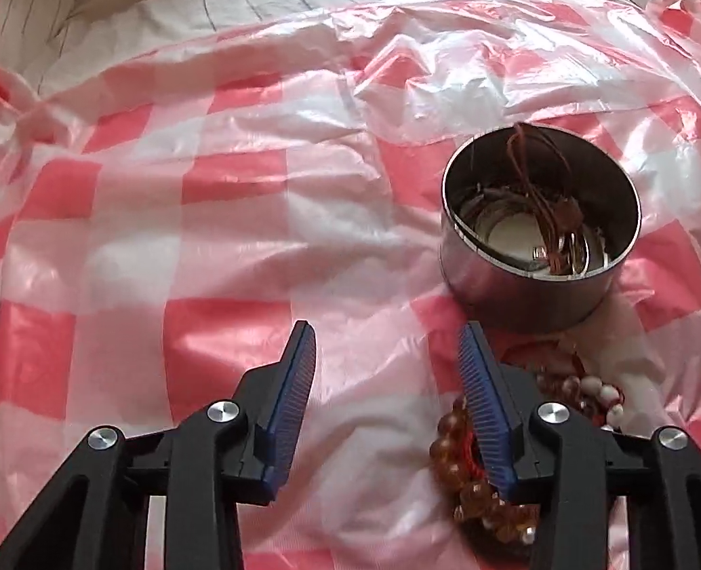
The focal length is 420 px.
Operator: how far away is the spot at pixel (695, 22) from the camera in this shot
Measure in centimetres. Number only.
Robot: 30.8
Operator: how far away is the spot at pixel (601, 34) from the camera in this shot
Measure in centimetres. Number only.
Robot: 32.3
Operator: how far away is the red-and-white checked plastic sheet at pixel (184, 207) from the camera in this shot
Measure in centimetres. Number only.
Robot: 20.2
